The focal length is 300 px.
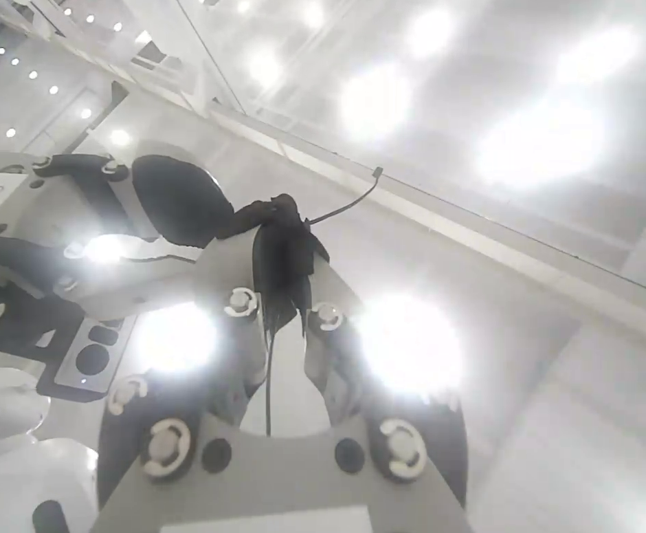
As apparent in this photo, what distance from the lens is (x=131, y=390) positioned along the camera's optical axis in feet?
0.226

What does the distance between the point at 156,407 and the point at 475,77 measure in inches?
179.73

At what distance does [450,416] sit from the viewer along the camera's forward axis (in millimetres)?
75

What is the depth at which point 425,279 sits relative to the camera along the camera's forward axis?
4.042 metres

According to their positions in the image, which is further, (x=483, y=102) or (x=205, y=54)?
(x=205, y=54)

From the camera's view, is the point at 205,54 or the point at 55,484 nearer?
the point at 55,484

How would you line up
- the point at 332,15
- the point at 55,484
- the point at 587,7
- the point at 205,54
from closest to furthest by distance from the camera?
the point at 55,484, the point at 587,7, the point at 332,15, the point at 205,54

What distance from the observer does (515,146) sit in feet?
11.308

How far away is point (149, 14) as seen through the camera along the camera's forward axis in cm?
435.9

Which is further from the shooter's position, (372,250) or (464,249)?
(372,250)

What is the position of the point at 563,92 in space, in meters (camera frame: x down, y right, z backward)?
(-1.827, 2.458, -3.303)

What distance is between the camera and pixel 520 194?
3452 mm

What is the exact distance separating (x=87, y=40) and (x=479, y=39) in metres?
6.384

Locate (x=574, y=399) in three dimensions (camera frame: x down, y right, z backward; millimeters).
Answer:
(1264, 2442, -3484)

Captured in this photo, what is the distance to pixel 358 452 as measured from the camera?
0.067 m

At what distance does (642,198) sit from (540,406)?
2222 mm

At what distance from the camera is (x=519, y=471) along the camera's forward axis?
11.823 ft

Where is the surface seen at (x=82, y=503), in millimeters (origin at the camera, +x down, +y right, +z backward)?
(245, -253, -320)

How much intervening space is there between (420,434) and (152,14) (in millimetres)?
6628

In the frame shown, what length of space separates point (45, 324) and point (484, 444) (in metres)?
4.479

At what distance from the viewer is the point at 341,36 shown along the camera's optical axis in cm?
428.7

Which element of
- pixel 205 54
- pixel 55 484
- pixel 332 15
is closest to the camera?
pixel 55 484

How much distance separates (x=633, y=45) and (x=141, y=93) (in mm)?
7117
